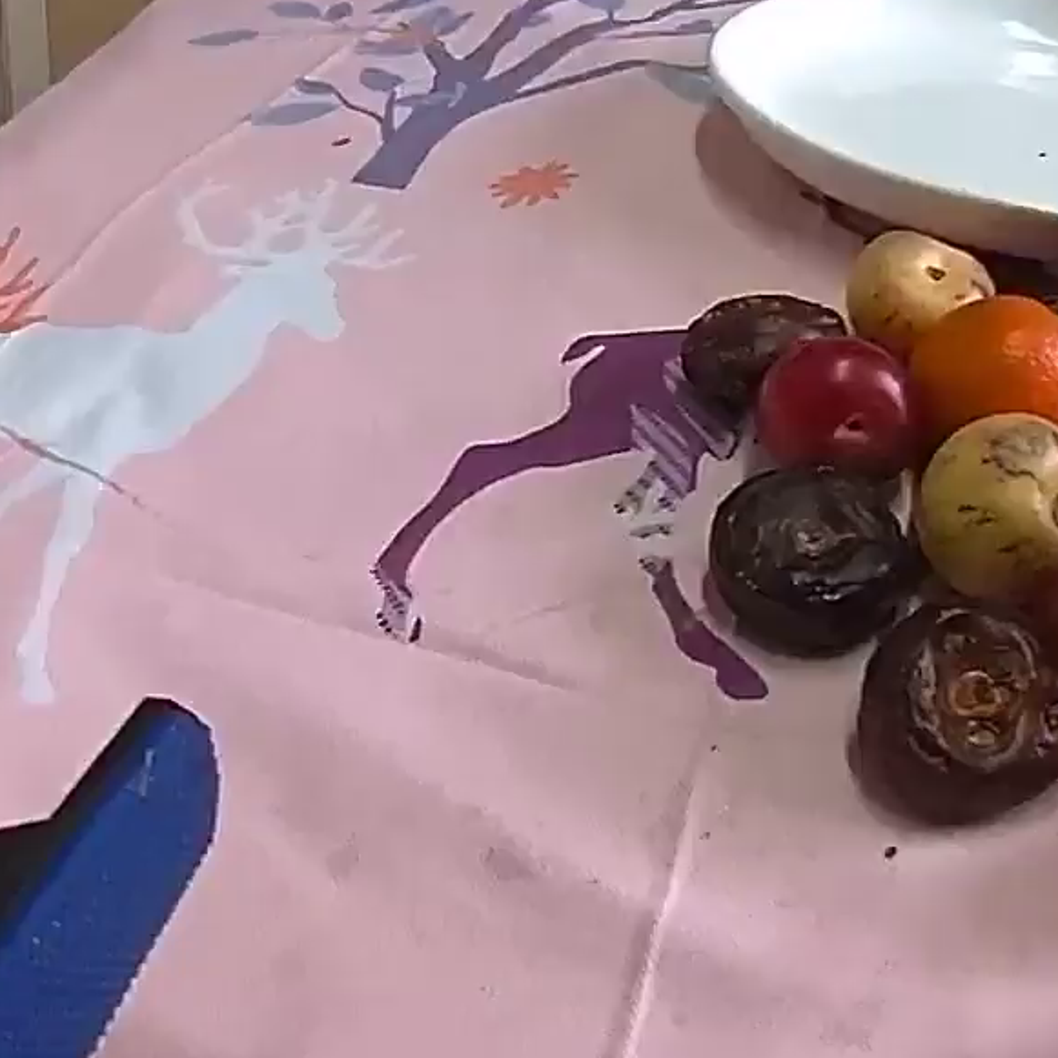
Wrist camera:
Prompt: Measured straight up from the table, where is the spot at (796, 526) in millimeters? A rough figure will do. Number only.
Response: 18

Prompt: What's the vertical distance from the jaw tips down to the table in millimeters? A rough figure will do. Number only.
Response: 74

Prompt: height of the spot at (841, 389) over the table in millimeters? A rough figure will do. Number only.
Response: 30

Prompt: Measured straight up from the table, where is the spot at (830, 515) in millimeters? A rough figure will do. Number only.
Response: 19

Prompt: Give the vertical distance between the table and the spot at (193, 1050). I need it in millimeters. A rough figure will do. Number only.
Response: 0

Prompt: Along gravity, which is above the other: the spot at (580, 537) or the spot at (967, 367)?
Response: spot at (967, 367)

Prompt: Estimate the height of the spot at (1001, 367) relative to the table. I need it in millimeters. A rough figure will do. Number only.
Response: 33

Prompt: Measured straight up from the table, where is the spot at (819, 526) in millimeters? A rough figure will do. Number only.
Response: 18

